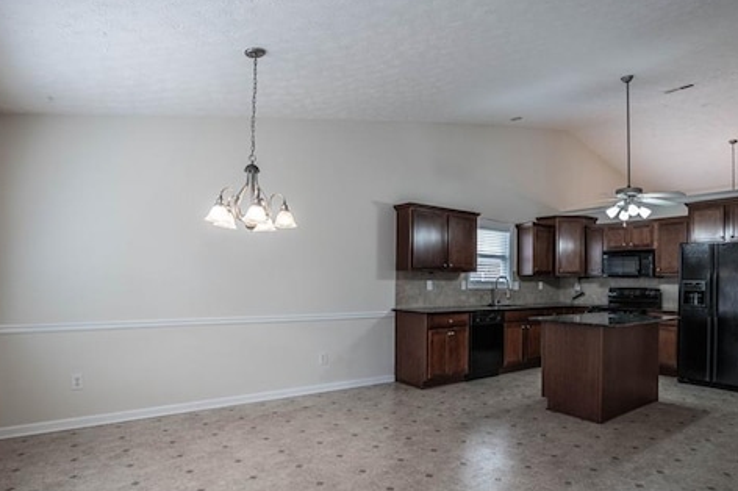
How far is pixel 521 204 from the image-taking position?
7.11 metres

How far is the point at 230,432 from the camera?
3940 millimetres

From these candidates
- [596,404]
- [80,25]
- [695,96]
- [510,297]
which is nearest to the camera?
[80,25]

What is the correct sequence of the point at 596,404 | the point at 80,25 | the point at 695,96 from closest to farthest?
the point at 80,25
the point at 596,404
the point at 695,96

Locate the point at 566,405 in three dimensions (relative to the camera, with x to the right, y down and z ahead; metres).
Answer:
(1.86, 1.50, 4.22)

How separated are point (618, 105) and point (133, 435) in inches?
247

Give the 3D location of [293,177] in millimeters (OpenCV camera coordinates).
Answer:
(-786, -708, 5185)

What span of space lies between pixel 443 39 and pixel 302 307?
299 cm

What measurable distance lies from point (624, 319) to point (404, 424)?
7.87 feet

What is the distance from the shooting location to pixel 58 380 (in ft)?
13.6

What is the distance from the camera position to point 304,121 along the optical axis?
5.27 metres

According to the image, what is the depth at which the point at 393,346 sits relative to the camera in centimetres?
577

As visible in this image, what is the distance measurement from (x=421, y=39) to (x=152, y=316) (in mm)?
3324

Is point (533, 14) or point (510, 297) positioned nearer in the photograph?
point (533, 14)

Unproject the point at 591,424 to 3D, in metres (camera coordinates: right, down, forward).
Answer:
(1.96, 1.58, 3.93)

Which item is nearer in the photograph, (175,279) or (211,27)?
(211,27)

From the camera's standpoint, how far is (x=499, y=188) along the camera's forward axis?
6836 mm

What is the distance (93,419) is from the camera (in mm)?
4192

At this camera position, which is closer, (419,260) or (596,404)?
(596,404)

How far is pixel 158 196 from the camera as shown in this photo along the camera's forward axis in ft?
14.8

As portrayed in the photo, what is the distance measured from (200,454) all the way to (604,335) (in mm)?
3429

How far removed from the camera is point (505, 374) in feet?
19.8

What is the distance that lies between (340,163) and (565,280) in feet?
14.5
